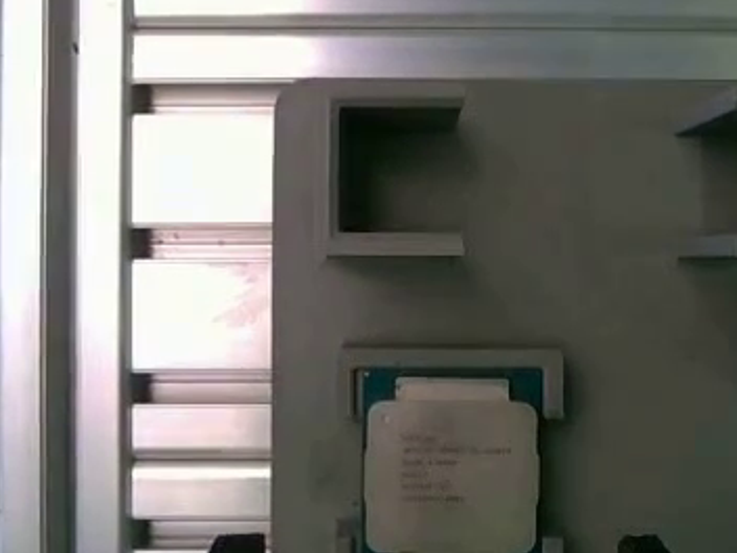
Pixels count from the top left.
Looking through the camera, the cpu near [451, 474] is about 209 millimeters away.
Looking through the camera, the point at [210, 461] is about 233 millimeters away.
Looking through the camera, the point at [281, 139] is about 224 millimeters away.
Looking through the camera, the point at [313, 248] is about 223 millimeters away.
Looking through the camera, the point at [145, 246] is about 234 millimeters away.
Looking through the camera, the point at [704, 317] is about 222 millimeters away.
